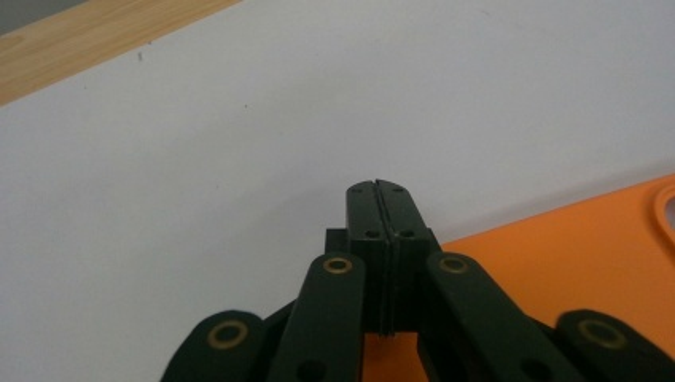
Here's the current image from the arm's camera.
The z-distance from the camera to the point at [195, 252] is 124 millimetres.
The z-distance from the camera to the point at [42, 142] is 152 millimetres.
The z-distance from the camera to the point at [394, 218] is 81 millimetres.
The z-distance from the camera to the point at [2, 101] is 188 millimetres.
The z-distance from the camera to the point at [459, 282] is 64 millimetres.
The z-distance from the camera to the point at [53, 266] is 126 millimetres.
